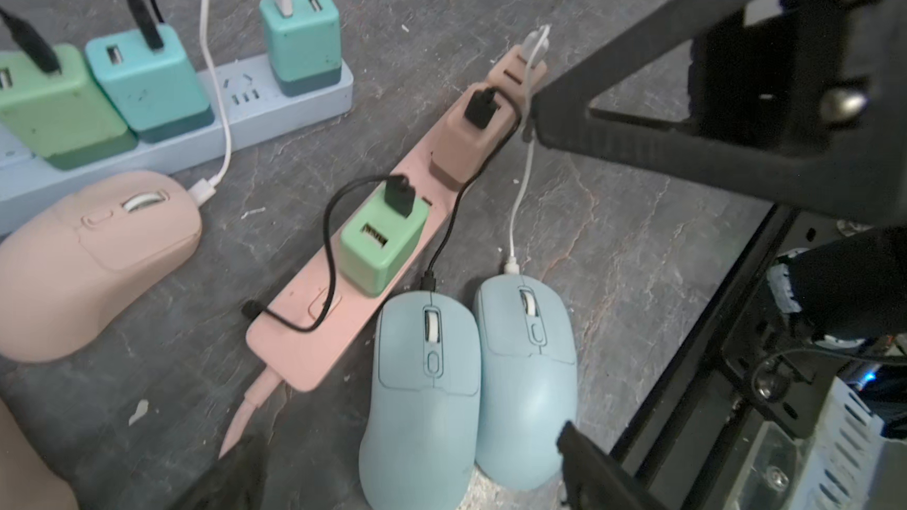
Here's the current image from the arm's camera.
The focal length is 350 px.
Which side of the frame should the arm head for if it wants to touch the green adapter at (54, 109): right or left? left
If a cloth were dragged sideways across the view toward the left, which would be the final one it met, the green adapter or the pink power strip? the green adapter
